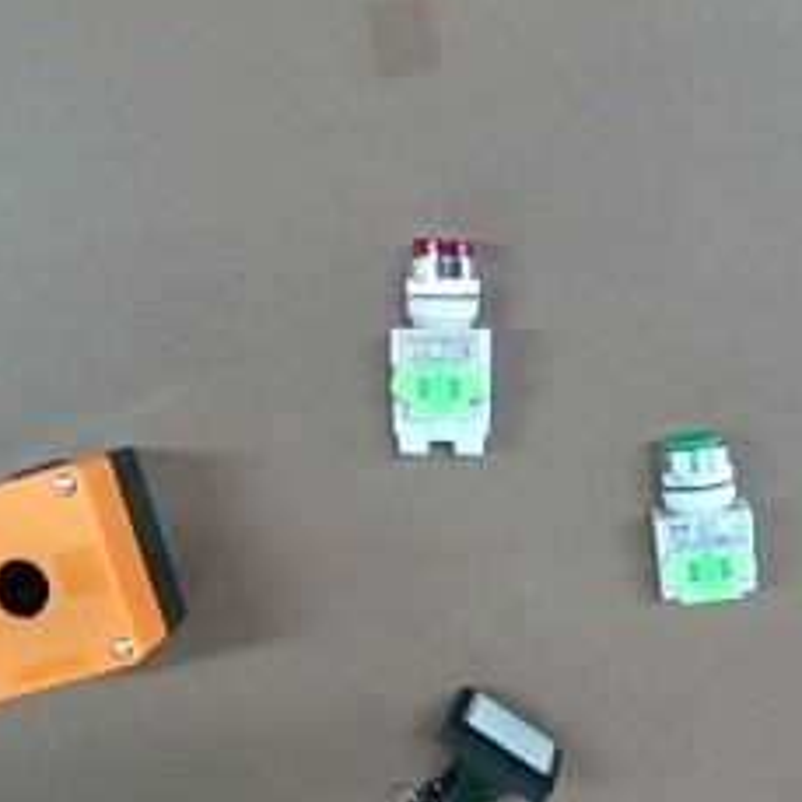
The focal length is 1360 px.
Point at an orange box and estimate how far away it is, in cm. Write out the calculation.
Pixel: (47, 576)
Endpoints: (14, 479), (81, 679)
Span in the image = sqrt((81 - 14)^2 + (679 - 479)^2) = 211 px
Real span ≈ 7.6 cm
Depth = focal length * real span / span in the image = 1360 * 7.6 / 211 = 49.0 cm
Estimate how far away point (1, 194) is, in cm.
53.4
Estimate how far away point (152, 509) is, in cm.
55.1
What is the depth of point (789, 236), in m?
0.531
